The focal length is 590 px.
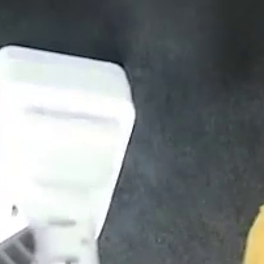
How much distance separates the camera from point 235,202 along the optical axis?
0.534 feet

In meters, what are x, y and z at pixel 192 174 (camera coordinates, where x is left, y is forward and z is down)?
(-0.016, 0.156, 0.011)

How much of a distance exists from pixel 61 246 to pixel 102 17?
0.05m

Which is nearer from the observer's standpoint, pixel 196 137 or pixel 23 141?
pixel 23 141

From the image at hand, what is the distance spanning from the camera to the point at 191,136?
150 millimetres

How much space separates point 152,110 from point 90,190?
1.08 inches

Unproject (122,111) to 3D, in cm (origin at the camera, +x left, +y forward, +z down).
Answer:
(0.2, 12.2, -0.4)

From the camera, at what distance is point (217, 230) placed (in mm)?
167

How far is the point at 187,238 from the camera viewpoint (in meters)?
0.17

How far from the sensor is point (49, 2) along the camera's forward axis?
0.423 feet

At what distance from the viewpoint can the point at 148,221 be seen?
162mm

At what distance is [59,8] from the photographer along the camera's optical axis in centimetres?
13.0

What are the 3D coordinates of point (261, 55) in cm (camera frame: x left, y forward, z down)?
(-3.0, 14.2, -1.8)

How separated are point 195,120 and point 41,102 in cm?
4.6

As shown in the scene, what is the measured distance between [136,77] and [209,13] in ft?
0.07

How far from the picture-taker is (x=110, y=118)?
122 millimetres

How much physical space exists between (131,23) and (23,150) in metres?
0.04

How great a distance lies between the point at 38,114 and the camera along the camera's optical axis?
11.7 cm
